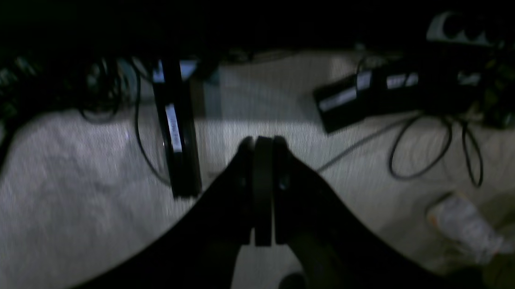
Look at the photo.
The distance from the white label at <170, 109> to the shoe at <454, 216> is 0.754 metres.
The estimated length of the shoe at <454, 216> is 0.213 metres.
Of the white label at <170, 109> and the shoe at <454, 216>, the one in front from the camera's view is the white label.
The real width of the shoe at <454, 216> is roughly 0.101 metres.
